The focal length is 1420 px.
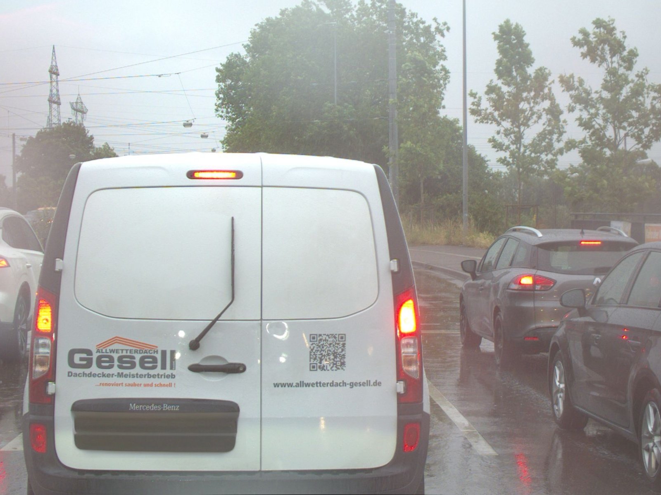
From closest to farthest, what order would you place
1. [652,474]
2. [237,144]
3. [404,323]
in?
[237,144] < [404,323] < [652,474]

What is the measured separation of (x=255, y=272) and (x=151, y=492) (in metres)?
0.97

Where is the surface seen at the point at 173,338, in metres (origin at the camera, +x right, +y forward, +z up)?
(-0.64, 5.76, -0.37)

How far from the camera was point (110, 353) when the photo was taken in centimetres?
577

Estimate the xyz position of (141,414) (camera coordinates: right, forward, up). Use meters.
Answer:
(-0.77, 5.75, -0.68)

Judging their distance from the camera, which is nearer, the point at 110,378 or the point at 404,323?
the point at 110,378

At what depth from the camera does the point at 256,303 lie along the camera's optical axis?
226 inches

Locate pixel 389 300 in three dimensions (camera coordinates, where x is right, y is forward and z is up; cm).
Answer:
(24, 585, -22)

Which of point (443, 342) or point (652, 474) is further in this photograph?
point (652, 474)

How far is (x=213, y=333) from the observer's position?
5742 millimetres

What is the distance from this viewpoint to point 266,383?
18.9ft

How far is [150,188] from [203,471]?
1172mm

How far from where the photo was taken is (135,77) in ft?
19.0

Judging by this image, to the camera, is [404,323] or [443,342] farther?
[404,323]

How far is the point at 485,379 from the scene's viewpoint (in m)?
5.87

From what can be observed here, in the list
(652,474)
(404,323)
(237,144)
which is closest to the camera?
(237,144)

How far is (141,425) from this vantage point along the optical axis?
5.73 metres

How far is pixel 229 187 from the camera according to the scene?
21.1ft

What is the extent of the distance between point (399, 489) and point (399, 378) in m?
0.45

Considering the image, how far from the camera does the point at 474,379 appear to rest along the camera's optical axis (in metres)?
5.81

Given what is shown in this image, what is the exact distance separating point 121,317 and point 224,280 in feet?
1.46

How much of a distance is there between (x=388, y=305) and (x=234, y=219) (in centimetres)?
72

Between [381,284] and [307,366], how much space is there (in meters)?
0.45
